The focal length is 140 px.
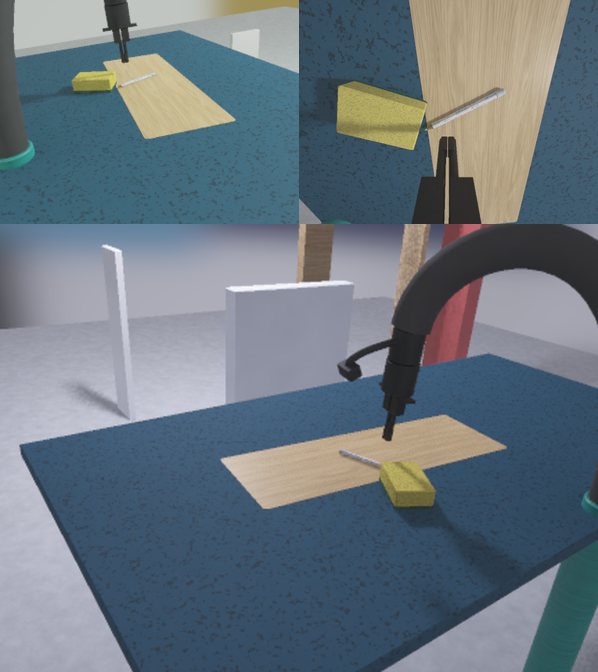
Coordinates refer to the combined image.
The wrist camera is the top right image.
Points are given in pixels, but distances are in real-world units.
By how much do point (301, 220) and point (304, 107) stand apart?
230.5 centimetres

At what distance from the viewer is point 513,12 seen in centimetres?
18.2

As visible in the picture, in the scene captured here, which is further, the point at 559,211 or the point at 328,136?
the point at 559,211

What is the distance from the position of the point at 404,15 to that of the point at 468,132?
20.5 centimetres

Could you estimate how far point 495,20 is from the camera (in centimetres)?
18.4

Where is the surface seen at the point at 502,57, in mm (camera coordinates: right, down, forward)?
(82, -82, 204)

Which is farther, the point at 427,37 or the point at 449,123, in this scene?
the point at 449,123

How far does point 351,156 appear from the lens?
266 mm

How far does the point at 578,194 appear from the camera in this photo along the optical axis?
0.345 m

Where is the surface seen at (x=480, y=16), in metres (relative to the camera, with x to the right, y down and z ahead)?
(0.043, -0.129, 0.182)

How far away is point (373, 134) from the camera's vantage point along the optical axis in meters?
0.202

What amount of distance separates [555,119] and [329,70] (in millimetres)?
386

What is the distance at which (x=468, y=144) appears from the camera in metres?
0.266

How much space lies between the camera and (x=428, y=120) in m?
0.240

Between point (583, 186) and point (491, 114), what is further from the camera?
point (583, 186)

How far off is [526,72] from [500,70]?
0.042m

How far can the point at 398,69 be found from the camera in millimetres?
204
